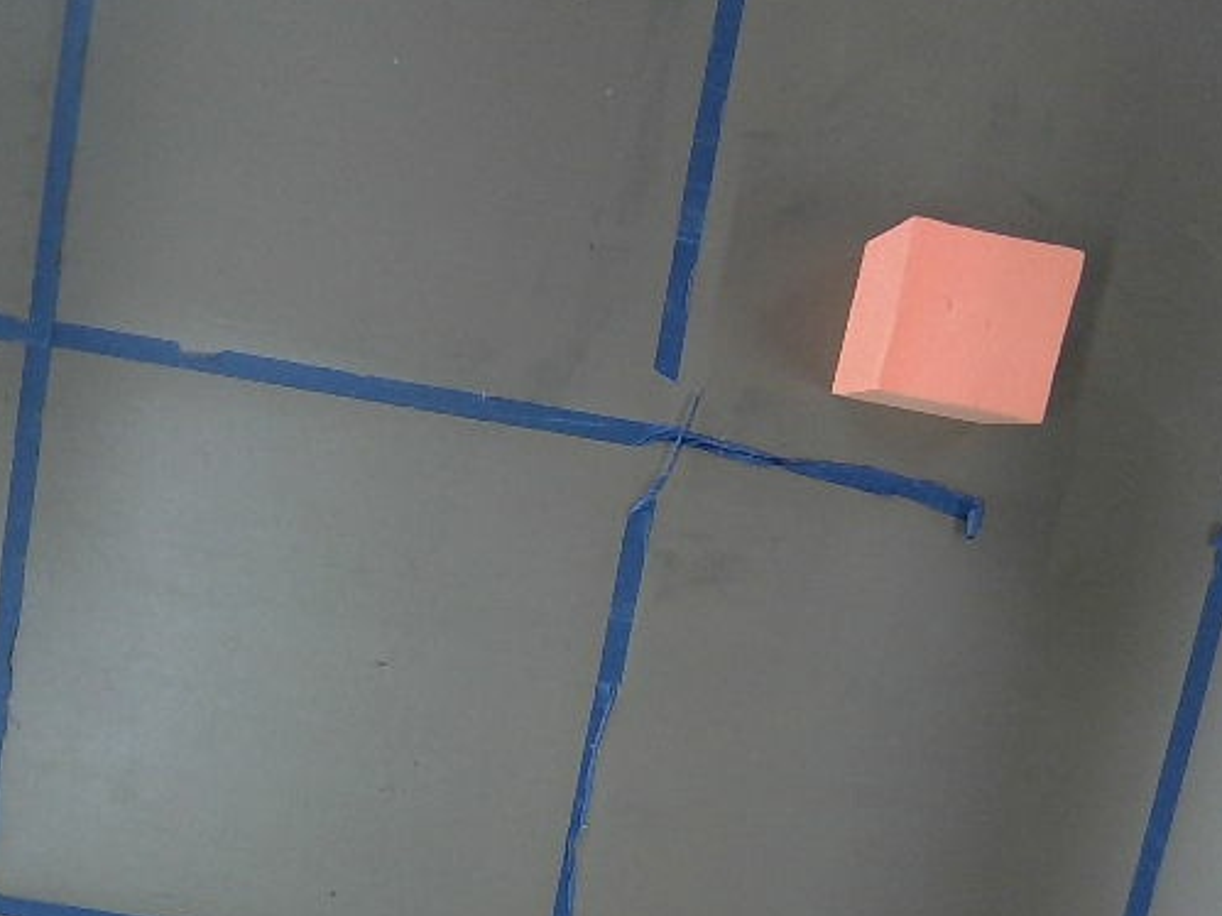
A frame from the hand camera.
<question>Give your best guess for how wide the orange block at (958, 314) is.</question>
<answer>0.077 meters.</answer>
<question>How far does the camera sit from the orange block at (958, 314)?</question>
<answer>0.387 meters.</answer>
